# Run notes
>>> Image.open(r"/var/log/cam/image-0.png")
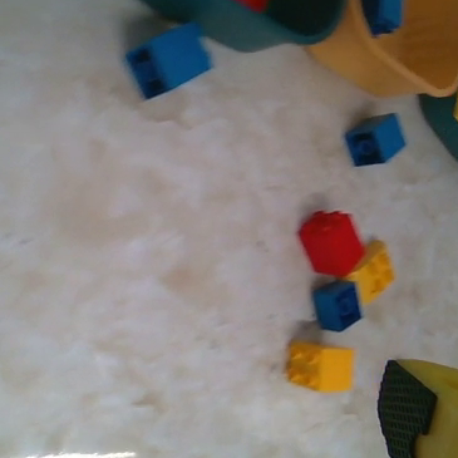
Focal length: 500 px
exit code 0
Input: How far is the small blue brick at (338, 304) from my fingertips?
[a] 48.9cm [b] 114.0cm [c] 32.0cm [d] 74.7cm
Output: [c]
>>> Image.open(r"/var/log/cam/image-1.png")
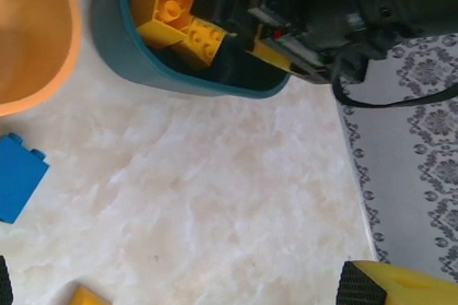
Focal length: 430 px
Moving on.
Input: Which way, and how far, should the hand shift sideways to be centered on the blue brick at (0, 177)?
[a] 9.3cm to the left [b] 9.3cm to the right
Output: [a]
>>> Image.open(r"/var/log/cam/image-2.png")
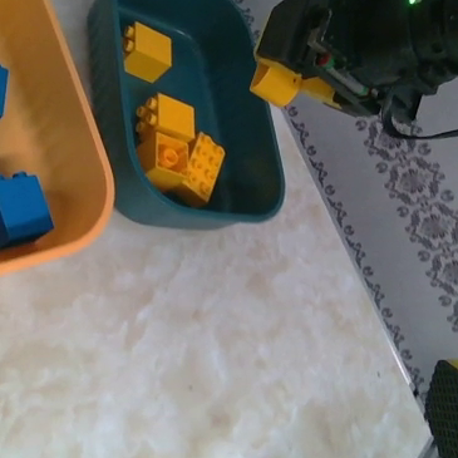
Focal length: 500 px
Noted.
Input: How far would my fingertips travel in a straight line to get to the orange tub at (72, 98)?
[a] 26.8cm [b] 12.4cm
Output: [a]
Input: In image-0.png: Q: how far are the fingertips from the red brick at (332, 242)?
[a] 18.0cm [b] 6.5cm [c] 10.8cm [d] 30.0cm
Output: [d]
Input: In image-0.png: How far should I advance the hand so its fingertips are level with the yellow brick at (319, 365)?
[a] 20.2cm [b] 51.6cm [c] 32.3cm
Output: [a]
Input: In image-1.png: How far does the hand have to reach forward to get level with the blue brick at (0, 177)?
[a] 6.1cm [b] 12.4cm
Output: [b]
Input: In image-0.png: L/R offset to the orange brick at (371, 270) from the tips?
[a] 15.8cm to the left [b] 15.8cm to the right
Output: [b]
